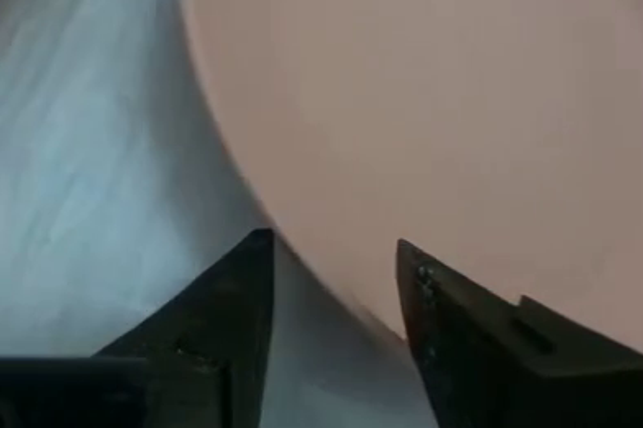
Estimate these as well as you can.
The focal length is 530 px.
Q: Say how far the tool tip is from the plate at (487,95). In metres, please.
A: approximately 0.088 m
